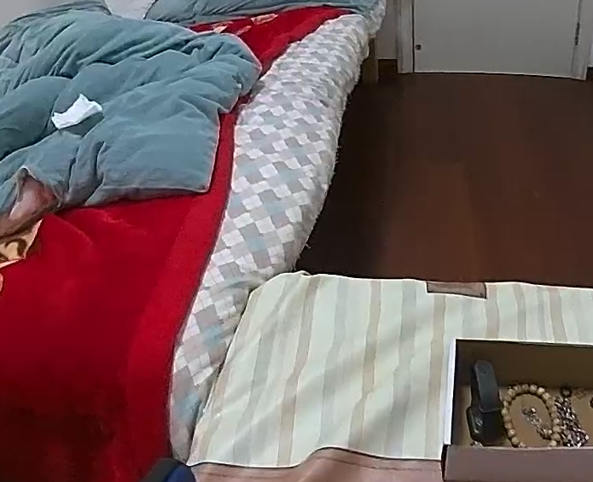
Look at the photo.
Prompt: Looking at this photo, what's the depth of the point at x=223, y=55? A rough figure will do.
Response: 1.08 meters.

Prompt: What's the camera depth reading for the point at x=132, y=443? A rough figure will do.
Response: 0.56 meters.

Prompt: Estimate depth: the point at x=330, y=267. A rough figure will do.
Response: 1.39 meters.

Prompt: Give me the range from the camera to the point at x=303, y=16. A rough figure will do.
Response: 1.62 meters.

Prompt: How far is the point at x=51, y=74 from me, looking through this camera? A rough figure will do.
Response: 1.09 meters.

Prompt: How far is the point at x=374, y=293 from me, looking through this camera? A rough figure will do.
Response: 0.64 meters.

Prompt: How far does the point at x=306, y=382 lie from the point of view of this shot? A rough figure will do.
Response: 0.54 meters.

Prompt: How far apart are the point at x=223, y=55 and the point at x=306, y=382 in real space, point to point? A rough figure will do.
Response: 0.79 meters.

